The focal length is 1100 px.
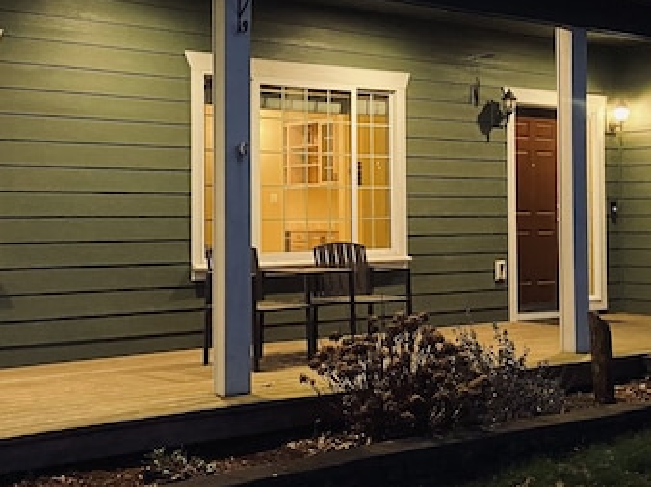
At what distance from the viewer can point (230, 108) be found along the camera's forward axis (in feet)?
17.3

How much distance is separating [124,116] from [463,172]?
304 centimetres

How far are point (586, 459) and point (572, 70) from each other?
285 cm

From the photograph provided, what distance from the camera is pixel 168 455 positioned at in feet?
16.5

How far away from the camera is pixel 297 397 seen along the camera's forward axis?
5430 mm

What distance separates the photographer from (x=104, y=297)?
21.9ft

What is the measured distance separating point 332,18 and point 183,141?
5.09ft

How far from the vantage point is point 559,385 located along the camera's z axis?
6.01 m

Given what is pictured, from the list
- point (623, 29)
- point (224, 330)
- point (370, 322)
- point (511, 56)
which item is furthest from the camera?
point (511, 56)

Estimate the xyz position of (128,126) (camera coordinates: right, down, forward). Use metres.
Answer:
(-1.23, -0.73, 6.75)

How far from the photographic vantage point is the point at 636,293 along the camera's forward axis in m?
9.85

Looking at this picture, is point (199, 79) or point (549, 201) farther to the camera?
point (549, 201)

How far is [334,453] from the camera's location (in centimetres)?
480

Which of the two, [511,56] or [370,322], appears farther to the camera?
[511,56]

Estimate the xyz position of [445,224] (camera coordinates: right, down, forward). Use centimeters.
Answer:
(93, -15, 852)

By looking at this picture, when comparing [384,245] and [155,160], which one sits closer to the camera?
[155,160]

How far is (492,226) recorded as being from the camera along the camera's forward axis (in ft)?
29.1

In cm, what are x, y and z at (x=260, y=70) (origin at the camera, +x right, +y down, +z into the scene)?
(-44, -117, 734)

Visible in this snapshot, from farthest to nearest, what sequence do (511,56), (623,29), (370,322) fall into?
(511,56) → (623,29) → (370,322)

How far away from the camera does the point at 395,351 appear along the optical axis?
528 centimetres

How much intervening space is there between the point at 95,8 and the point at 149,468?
3086 millimetres

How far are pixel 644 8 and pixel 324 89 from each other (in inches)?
90.5

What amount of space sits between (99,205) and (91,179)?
6.3 inches
